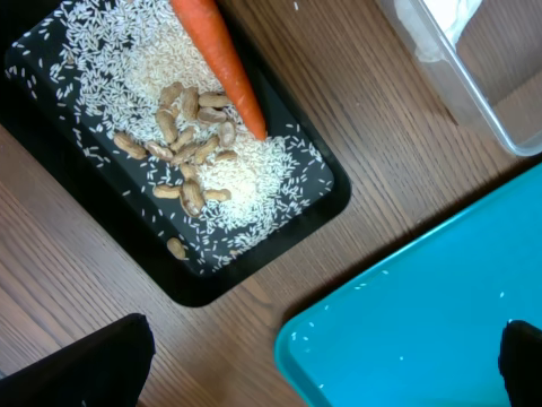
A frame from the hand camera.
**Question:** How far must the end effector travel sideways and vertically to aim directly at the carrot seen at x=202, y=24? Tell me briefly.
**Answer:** Jog 9.3 cm to the left and 7.3 cm up.

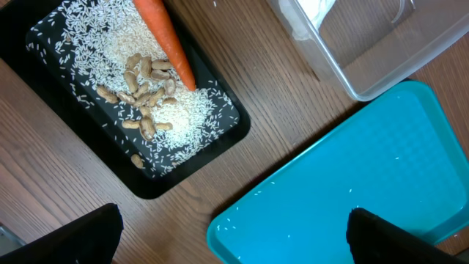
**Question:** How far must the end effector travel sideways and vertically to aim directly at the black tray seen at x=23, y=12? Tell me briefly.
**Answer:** Jog 24.4 cm to the left and 7.7 cm up.

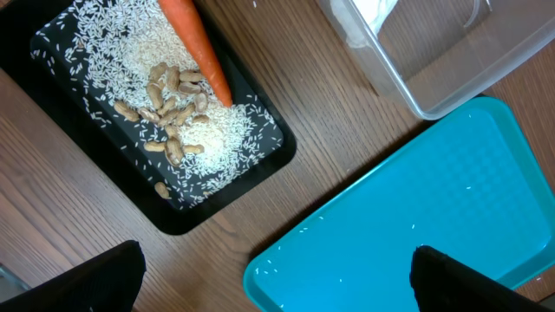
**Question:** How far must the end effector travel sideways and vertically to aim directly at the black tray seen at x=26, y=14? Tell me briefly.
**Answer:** Jog 24.5 cm to the left and 7.7 cm up.

